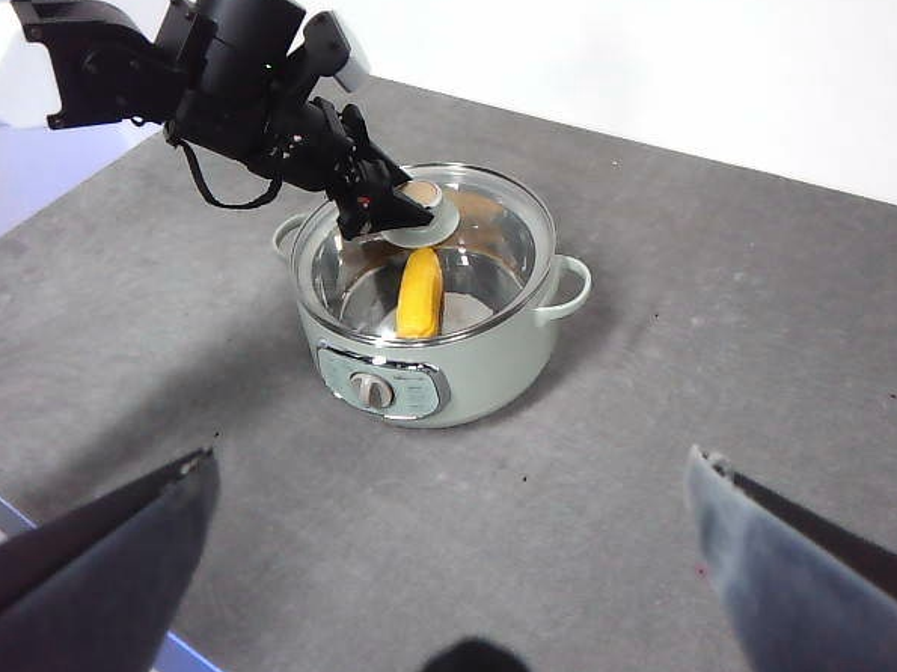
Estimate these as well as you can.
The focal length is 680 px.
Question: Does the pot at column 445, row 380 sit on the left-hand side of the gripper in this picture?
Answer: Yes.

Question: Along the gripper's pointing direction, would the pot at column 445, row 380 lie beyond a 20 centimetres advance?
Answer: Yes.

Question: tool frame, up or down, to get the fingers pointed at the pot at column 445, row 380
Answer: Down.

